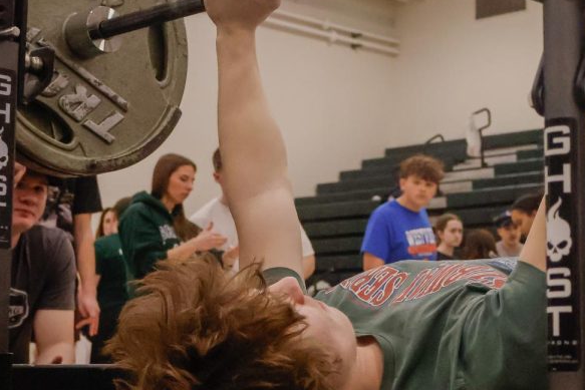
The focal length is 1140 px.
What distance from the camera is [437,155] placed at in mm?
12193

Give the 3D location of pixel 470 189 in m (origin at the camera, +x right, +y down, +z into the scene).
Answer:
(1.72, -0.05, 10.99)

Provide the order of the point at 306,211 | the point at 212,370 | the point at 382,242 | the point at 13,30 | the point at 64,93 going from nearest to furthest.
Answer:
the point at 212,370, the point at 13,30, the point at 64,93, the point at 382,242, the point at 306,211

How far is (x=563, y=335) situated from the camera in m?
0.98

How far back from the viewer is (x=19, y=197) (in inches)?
112

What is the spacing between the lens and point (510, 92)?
39.8 ft

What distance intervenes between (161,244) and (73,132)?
211cm

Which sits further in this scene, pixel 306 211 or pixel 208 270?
pixel 306 211

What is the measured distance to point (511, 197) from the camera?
989 cm

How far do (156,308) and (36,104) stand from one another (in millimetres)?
842

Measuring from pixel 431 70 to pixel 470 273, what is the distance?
11.5 metres

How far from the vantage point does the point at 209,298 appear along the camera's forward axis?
51.1 inches

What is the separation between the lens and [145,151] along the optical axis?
2.22 m

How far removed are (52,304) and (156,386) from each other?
5.97ft

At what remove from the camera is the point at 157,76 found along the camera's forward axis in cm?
229

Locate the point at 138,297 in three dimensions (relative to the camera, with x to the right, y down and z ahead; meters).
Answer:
(-0.19, 0.13, 1.42)

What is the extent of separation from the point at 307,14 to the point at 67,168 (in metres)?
10.4

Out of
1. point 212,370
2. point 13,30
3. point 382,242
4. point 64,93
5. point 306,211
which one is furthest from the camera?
point 306,211

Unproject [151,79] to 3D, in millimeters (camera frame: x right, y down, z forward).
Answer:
(-278, -227, 2258)

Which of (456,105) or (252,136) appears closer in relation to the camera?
(252,136)

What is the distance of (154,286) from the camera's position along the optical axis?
53.4 inches

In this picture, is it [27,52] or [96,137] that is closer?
[27,52]

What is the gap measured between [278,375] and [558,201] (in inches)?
16.4
